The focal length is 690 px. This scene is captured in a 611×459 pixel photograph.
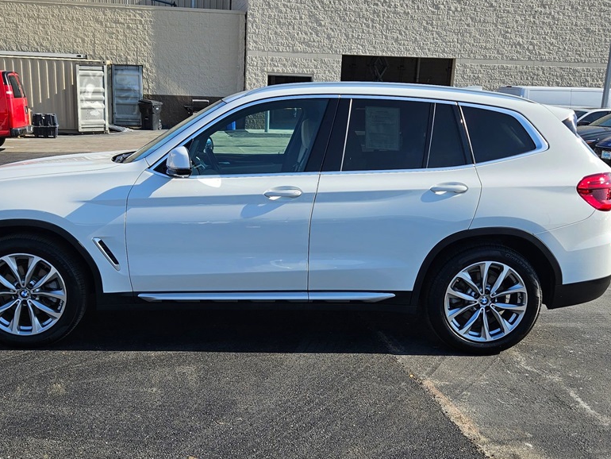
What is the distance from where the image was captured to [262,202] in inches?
175

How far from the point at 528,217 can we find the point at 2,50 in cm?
2718

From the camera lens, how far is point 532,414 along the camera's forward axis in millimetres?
3966

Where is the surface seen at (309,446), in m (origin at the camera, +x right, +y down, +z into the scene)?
(0.02, 1.10, 3.47)

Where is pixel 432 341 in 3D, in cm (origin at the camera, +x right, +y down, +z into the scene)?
(93, 82, 506)

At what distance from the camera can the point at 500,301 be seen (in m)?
4.75

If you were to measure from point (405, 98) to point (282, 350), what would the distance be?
1.92 metres

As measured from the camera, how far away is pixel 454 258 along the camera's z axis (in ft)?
15.3

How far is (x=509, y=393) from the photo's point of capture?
4.24m

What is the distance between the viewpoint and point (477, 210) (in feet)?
15.0

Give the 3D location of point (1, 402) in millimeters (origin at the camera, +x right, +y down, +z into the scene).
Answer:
(-1715, 972, 3766)

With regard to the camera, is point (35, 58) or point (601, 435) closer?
point (601, 435)

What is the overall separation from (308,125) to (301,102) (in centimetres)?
16

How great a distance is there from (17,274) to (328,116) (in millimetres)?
2307

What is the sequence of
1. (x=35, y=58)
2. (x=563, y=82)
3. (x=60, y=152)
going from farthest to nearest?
(x=563, y=82), (x=35, y=58), (x=60, y=152)

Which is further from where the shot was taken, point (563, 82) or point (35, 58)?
point (563, 82)

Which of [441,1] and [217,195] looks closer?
[217,195]

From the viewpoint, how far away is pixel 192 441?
345 cm

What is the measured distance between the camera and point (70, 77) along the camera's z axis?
82.7 ft

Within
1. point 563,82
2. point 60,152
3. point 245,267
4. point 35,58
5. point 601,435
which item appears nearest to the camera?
point 601,435

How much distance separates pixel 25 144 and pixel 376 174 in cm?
1883

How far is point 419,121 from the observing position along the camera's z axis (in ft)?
15.5

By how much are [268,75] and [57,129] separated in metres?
9.54
